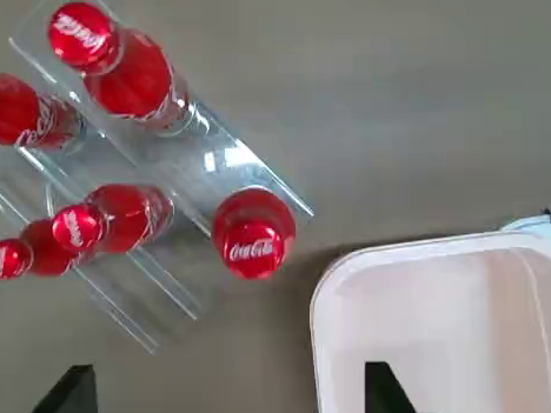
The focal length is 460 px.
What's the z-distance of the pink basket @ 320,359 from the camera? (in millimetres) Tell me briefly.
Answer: Roughly 398 mm from the viewpoint.
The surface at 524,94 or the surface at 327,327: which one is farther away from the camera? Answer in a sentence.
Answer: The surface at 524,94 sits farther back.
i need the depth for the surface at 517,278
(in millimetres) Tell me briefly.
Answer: Approximately 473 mm.
